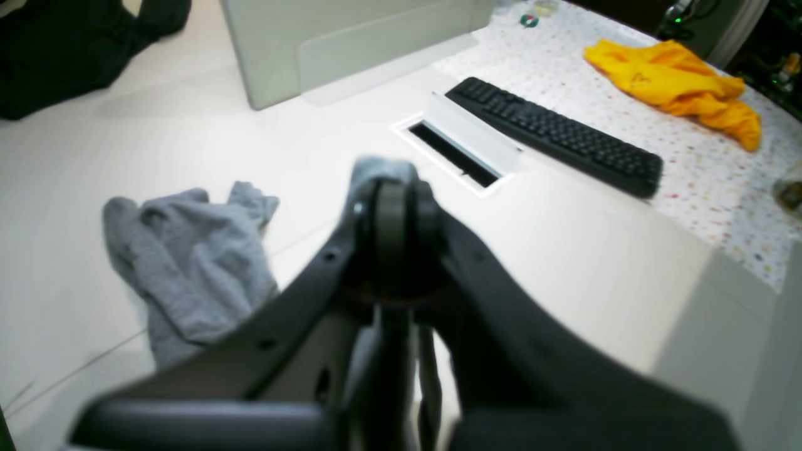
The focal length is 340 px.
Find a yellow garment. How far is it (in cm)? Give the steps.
Location: (677, 79)
Edges: (599, 41), (761, 122)
Span in pixels = sqrt((761 - 599)^2 + (122 - 41)^2) = 181 px
Actual span ≈ 39.9 cm
Depth = focal length * actual span / span in pixels = 340 * 39.9 / 181 = 75.0 cm
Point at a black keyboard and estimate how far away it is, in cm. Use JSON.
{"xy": [554, 135], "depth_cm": 64.9}
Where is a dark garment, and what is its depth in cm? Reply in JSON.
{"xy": [69, 43], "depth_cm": 66.9}
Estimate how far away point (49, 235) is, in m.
0.441
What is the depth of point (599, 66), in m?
0.849
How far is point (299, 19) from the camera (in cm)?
58.1
